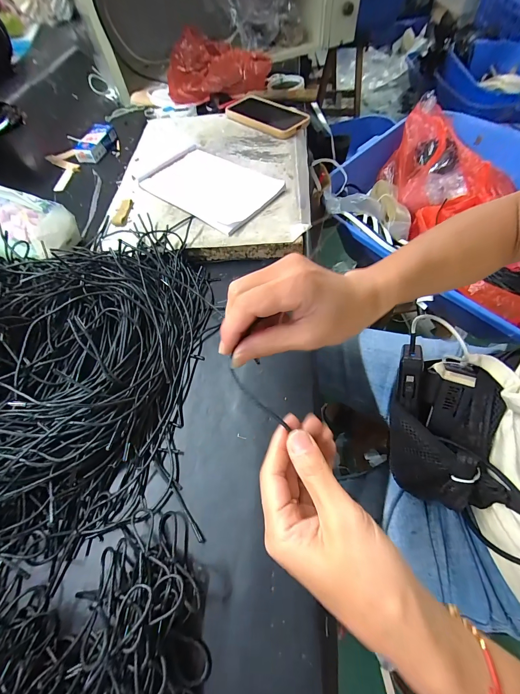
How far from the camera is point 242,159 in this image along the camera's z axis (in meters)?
0.49

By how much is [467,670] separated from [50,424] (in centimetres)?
32.6

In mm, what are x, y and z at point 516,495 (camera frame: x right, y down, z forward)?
(232, 134, 259)

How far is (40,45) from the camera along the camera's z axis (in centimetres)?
85.6

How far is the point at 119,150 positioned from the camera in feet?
1.98

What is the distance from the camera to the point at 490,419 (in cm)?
28.3

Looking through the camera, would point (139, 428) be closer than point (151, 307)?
Yes

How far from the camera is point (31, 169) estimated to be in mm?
583

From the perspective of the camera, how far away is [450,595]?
0.978ft

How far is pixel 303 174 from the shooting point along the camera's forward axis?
18.23 inches

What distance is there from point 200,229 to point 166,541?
37.2 centimetres

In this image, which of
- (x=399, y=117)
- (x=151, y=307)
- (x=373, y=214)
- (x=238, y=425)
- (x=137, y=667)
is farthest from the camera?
(x=399, y=117)

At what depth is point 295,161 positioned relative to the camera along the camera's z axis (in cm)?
47.8

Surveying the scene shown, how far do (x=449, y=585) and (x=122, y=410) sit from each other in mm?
381

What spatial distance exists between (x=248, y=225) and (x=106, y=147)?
0.45 meters

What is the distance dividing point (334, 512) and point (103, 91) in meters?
1.09

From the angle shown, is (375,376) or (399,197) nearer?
(375,376)

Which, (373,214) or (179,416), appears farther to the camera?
(373,214)

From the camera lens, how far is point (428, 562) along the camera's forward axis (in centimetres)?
30.8

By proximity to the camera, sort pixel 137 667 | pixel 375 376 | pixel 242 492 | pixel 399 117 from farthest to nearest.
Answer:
1. pixel 399 117
2. pixel 375 376
3. pixel 242 492
4. pixel 137 667

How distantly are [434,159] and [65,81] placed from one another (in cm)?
89.9

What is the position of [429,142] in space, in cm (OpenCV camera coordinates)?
(40.7, -49.2, 68.7)

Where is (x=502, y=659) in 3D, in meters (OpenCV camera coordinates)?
(0.132, 0.170, 0.156)
